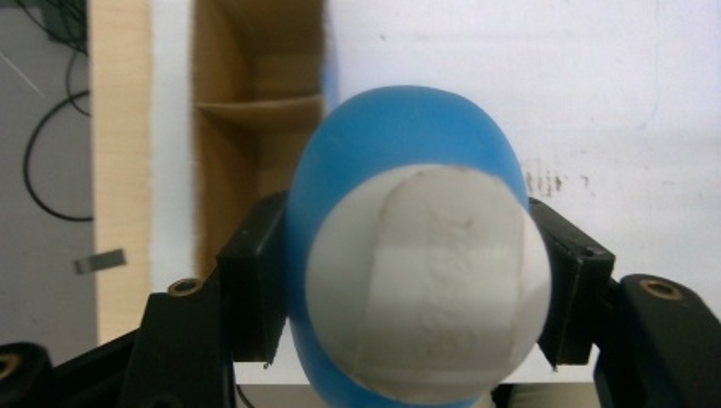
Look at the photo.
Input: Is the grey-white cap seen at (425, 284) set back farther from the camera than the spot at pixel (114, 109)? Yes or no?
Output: no
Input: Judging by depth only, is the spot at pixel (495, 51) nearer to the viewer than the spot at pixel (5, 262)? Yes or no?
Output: yes
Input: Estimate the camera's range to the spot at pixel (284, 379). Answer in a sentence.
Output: The spot at pixel (284, 379) appears at a camera distance of 17.3 inches.
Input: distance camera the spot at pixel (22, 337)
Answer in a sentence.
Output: From the lens, the spot at pixel (22, 337) is about 45.4 inches away.
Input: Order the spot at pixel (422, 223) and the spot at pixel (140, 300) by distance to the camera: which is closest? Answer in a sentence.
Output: The nearer to the camera, of the spot at pixel (422, 223) and the spot at pixel (140, 300), is the spot at pixel (422, 223).
